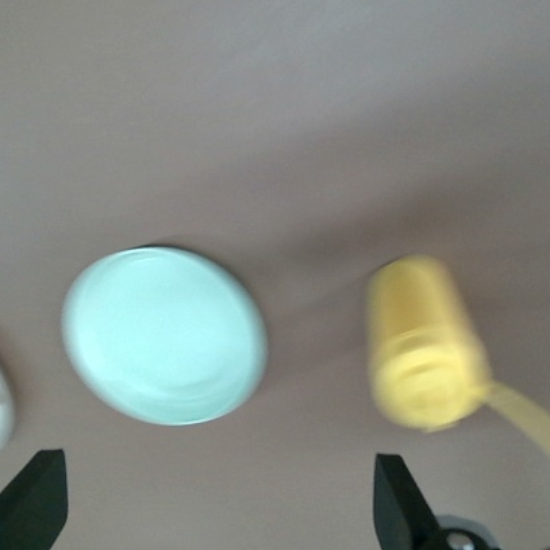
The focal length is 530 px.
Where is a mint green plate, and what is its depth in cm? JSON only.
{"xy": [165, 333], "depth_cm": 54.1}
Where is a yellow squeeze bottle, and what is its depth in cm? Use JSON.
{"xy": [433, 379], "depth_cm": 32.7}
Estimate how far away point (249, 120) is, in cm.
45.4
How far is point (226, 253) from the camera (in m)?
0.504
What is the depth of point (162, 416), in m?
0.565
